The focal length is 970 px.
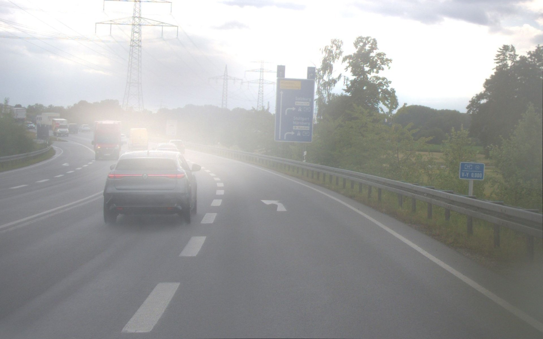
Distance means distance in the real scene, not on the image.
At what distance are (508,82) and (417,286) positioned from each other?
31.6 feet

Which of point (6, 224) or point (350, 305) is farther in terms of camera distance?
point (6, 224)

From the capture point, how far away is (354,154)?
75777mm

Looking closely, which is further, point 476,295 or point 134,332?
point 476,295

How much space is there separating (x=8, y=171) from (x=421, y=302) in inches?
1868

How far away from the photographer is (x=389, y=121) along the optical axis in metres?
65.7

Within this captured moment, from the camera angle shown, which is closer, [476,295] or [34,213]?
[476,295]

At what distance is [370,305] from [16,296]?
12.2 feet

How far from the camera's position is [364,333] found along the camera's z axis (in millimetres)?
8232

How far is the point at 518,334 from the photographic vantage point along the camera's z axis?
8232 millimetres

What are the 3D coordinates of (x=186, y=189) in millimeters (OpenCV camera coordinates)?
(-1590, 446, 18544)

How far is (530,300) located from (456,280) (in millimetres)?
1790

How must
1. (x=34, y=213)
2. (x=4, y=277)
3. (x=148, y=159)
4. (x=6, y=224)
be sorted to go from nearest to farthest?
1. (x=4, y=277)
2. (x=148, y=159)
3. (x=6, y=224)
4. (x=34, y=213)

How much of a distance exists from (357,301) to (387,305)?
391mm

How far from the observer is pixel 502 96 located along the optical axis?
19513 mm

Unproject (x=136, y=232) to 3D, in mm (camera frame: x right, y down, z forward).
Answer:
(-2519, 1247, 18295)

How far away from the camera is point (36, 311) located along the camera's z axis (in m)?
9.13

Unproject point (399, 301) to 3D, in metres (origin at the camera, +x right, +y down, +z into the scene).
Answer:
(1.33, 1.39, 9.94)

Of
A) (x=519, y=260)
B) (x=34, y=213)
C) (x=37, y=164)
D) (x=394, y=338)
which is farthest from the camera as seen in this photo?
(x=37, y=164)

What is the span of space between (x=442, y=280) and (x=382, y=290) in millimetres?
1095

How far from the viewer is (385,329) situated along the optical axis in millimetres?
8408

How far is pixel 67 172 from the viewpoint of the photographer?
18.2 metres

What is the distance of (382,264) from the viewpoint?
1312 centimetres
